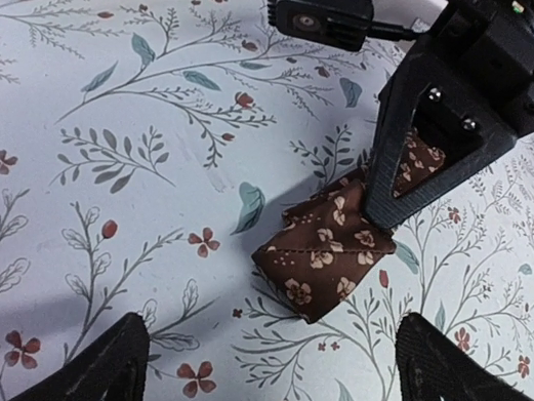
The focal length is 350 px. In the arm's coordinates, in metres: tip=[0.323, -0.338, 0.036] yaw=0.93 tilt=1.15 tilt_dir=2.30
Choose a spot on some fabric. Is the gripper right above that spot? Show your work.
Fabric: at (319, 258)
Going straight down, the gripper lands at: (235, 345)
Error right in the picture: about 0.024 m
Error up in the picture: about 0.032 m
Picture right, in the arm's axes = (cos(yaw), sin(yaw)) = (cos(0.93), sin(0.93)) = (0.598, 0.802)
Picture up, in the arm's axes = (-sin(yaw), cos(yaw)) = (-0.802, 0.598)
Move = error right * picture right + error up * picture up = 0.024 * (0.598, 0.802) + 0.032 * (-0.802, 0.598) = (-0.011, 0.038) m
Target = tip + move = (0.323, -0.338) + (-0.011, 0.038) = (0.312, -0.300) m
Length of the move = sqrt((-0.011)^2 + 0.038^2) = 0.040 m
Lined up (within 0.02 m)? 0.040 >= 0.02, so no
